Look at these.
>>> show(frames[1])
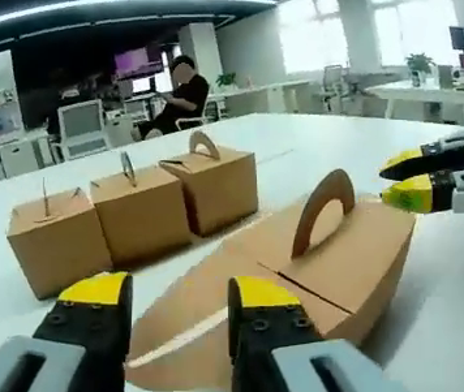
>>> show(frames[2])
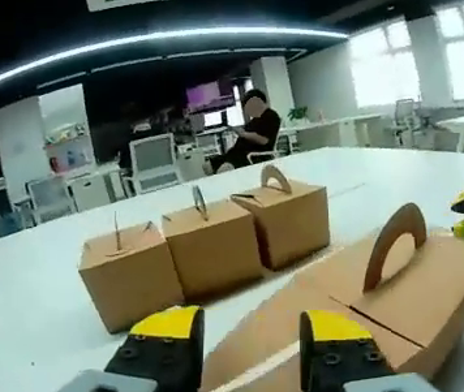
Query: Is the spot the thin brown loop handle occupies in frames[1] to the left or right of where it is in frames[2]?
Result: left
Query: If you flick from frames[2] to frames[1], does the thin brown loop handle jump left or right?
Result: left
